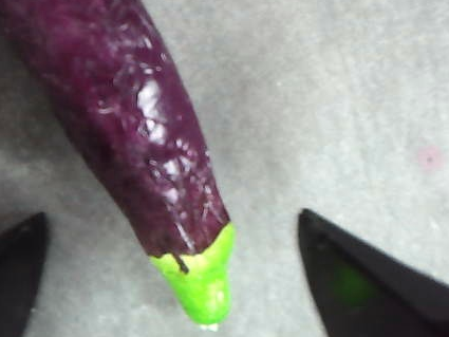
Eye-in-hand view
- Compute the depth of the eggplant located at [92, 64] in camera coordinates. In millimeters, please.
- 108 millimeters.
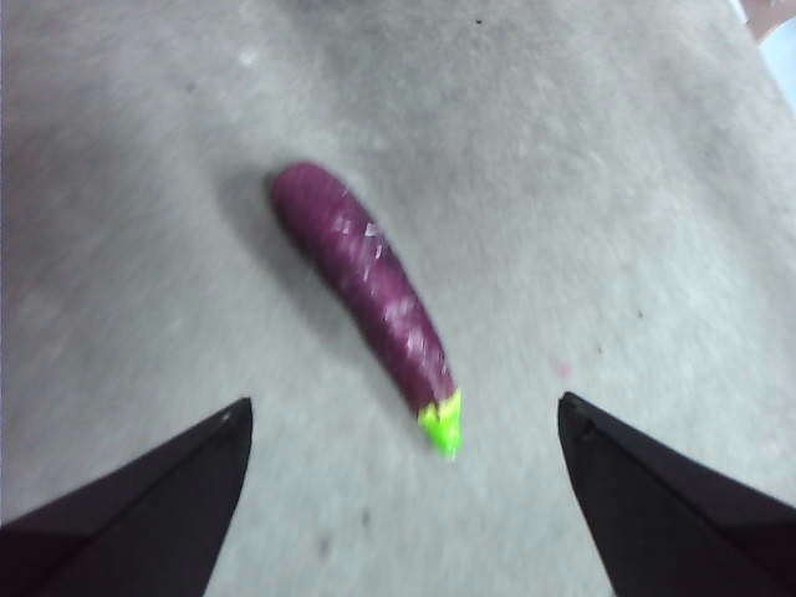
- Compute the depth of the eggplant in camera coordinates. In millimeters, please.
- 283 millimeters.
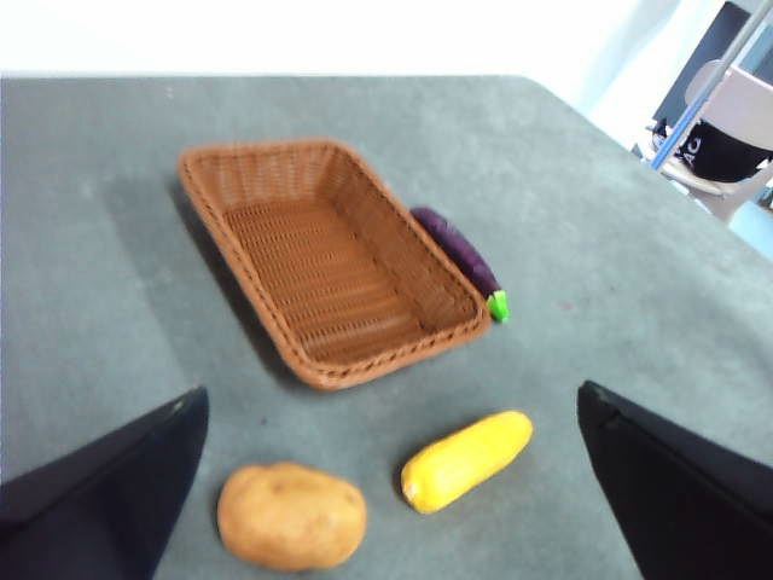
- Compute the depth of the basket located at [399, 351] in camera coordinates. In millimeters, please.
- 432 millimeters.
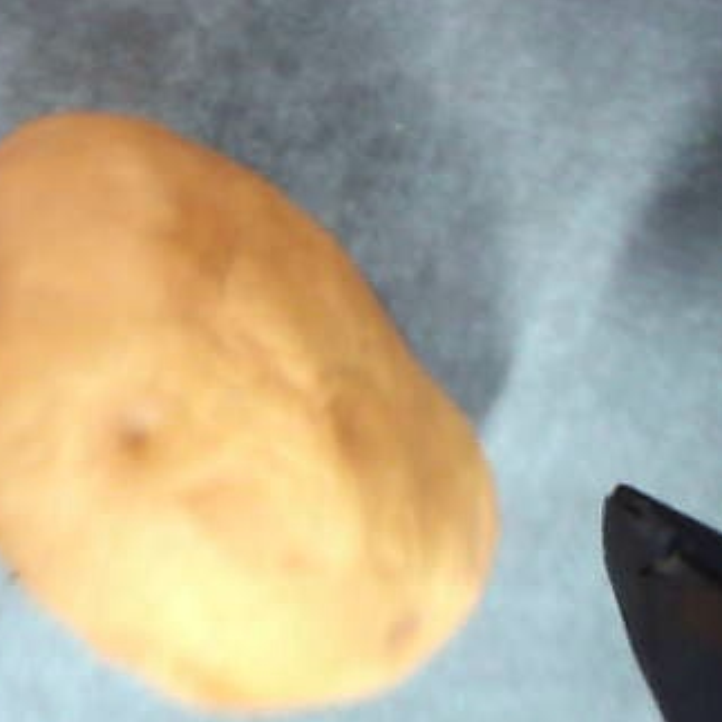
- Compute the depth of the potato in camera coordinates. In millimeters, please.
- 113 millimeters.
